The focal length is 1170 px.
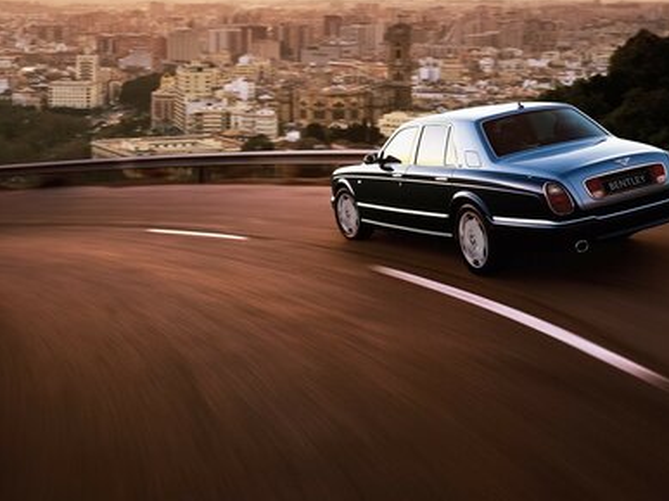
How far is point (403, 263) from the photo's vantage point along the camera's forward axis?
37.4 ft

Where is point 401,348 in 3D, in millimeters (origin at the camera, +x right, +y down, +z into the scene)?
(435, 631, 7589)

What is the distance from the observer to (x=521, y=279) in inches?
398

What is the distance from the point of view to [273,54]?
137 feet

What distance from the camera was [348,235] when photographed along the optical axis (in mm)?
13461

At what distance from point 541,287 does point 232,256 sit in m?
4.25

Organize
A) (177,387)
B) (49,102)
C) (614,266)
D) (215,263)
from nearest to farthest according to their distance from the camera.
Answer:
(177,387) → (614,266) → (215,263) → (49,102)

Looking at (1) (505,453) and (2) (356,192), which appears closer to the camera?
(1) (505,453)

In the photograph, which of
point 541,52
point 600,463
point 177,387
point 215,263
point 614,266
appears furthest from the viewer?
point 541,52

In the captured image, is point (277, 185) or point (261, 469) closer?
point (261, 469)

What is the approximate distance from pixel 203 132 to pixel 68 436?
2237cm

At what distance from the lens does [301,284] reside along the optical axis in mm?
10524

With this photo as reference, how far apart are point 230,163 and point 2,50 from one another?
32045mm

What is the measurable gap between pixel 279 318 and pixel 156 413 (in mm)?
2772

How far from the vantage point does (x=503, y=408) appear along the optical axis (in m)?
5.96

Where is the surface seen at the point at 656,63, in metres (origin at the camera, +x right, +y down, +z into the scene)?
(11.22, -6.55, 41.42)

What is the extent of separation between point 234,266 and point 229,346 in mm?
4059

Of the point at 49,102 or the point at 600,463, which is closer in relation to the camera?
the point at 600,463

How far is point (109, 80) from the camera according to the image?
41.0 meters

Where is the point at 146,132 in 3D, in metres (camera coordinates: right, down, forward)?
(-4.86, -3.06, 30.15)

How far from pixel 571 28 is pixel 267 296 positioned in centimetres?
2874

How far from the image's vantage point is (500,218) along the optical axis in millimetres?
10222

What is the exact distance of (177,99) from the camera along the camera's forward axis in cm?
3274
